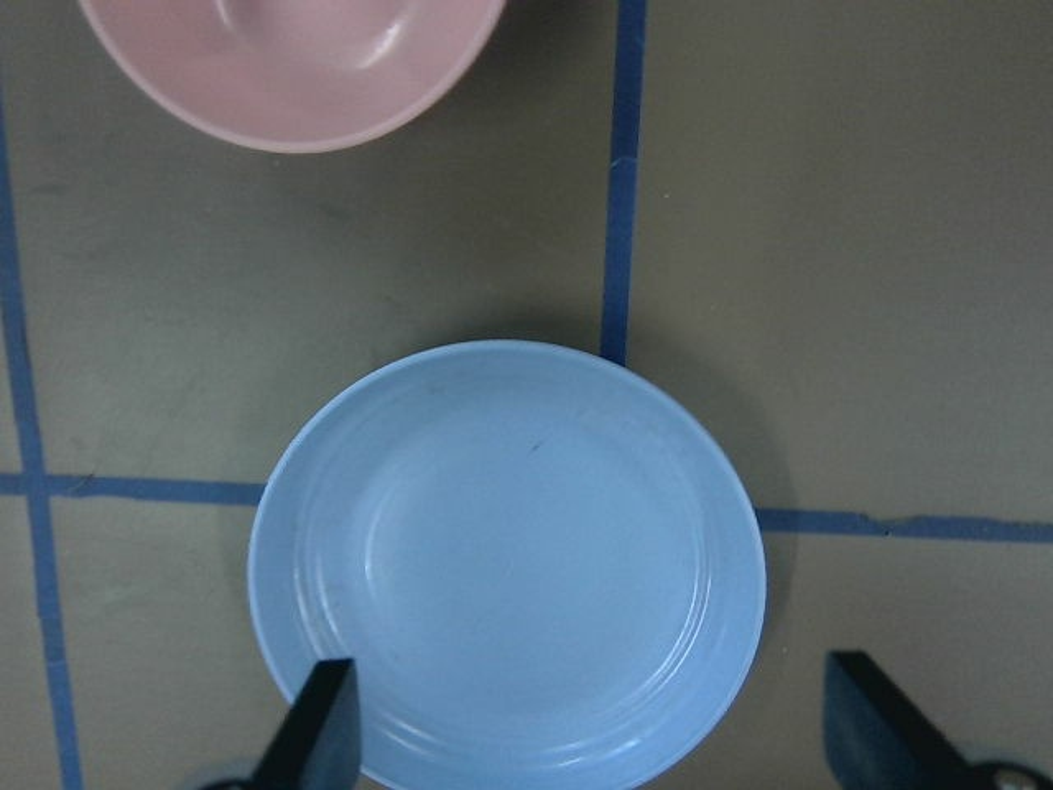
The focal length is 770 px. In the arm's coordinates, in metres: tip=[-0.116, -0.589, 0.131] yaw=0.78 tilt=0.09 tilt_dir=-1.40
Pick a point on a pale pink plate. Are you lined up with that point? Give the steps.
Pale pink plate: pixel (272, 74)
Going straight down, the gripper lands at: (580, 481)
Error right in the picture ≈ -0.099 m
Error up in the picture ≈ 0.144 m
Picture right, in the arm's axes = (cos(yaw), sin(yaw)) = (cos(0.78), sin(0.78)) = (0.711, 0.703)
Picture up, in the arm's axes = (-sin(yaw), cos(yaw)) = (-0.703, 0.711)
Move = error right × picture right + error up × picture up = -0.099 × (0.711, 0.703) + 0.144 × (-0.703, 0.711) = (-0.172, 0.033) m
New position = tip + move = (-0.116, -0.589) + (-0.172, 0.033) = (-0.288, -0.556) m
Length of the move = √((-0.172)² + 0.033²) = 0.175 m
Lined up (within 0.02 m)? 0.175 ≥ 0.02, so no
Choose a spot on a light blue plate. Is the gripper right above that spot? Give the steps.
Light blue plate: pixel (502, 525)
Going straight down, the gripper lands at: (580, 481)
Error right in the picture ≈ -0.030 m
Error up in the picture ≈ -0.018 m
Picture right, in the arm's axes = (cos(yaw), sin(yaw)) = (cos(0.78), sin(0.78)) = (0.711, 0.703)
Picture up, in the arm's axes = (-sin(yaw), cos(yaw)) = (-0.703, 0.711)
Move = error right × picture right + error up × picture up = -0.030 × (0.711, 0.703) + (-0.018) × (-0.703, 0.711) = (-0.009, -0.034) m
New position = tip + move = (-0.116, -0.589) + (-0.009, -0.034) = (-0.125, -0.623) m
Length of the move = √((-0.009)² + (-0.034)²) = 0.035 m
Lined up (within 0.02 m)? 0.035 ≥ 0.02, so no
